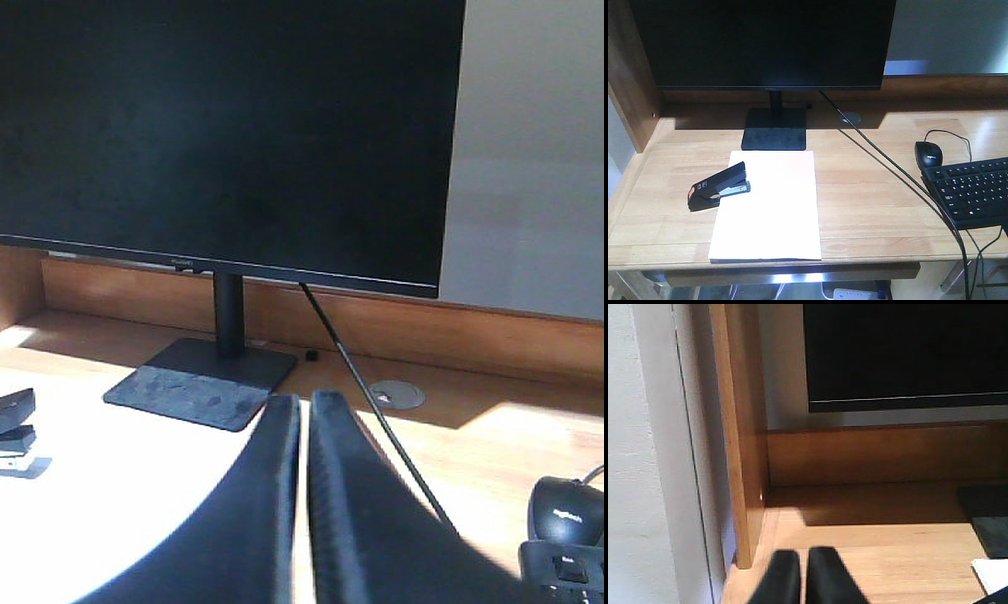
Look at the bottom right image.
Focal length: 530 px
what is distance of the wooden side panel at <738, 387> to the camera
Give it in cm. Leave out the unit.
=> 52.2
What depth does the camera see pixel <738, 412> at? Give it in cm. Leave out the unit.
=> 51.9
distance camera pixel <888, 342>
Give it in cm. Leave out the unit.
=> 53.4
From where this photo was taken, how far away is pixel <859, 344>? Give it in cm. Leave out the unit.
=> 53.7
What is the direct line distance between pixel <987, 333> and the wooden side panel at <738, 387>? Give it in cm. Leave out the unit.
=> 25.1
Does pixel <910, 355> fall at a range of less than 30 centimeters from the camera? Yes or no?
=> No.
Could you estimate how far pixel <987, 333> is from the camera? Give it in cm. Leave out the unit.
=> 52.4
